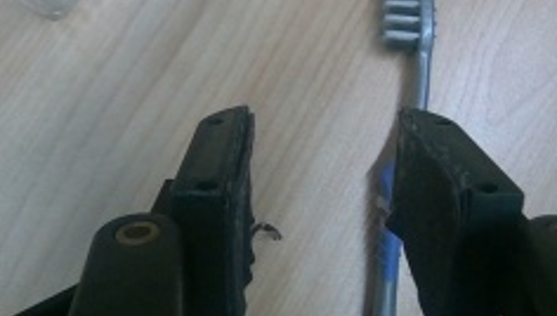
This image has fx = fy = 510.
sensor-to-toothbrush at pixel (409, 29) distance: 16.8 cm.
depth of the spot at (428, 95): 17.2 cm.
the spot at (105, 60) distance to camera: 17.0 cm.
camera-to-spot at (513, 279) distance: 7.5 cm.
d(the spot at (513, 279), the toothbrush at pixel (409, 29)): 11.2 cm.
camera range to the spot at (546, 199): 17.8 cm.
